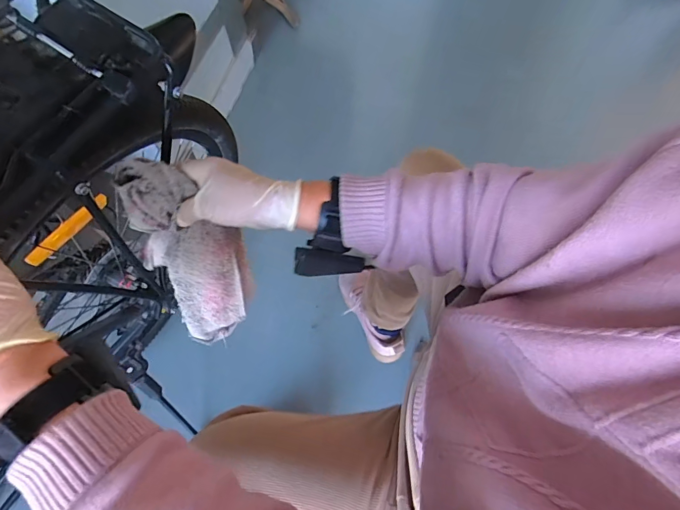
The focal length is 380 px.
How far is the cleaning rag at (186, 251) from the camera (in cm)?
42.9
